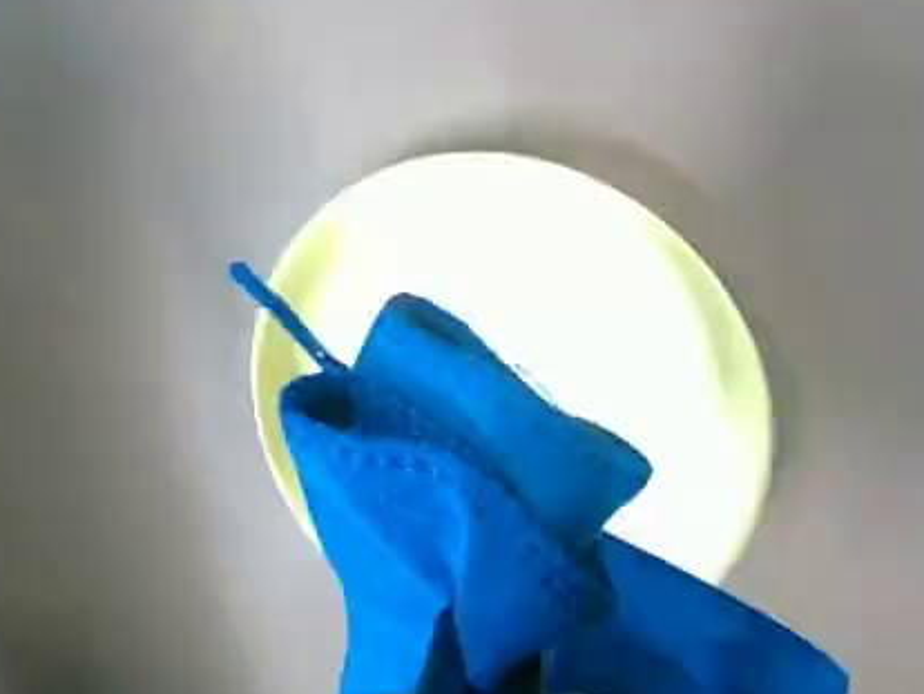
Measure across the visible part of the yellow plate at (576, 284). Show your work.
Physical size ~ 16.9 cm
Edge pixels: (346, 190), (772, 460)
Apparent size = sqrt((772 - 346)**2 + (460 - 190)**2) = 504 px
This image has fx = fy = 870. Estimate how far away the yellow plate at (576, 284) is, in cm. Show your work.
Distance = focal length * physical size / apparent size = 870 * 16.9 / 504 = 29.2 cm
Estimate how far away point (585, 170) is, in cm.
27.7
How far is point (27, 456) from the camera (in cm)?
37.1
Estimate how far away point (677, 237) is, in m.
0.270
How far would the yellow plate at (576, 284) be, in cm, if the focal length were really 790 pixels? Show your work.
Distance = focal length * physical size / apparent size = 790 * 16.9 / 504 = 26.5 cm
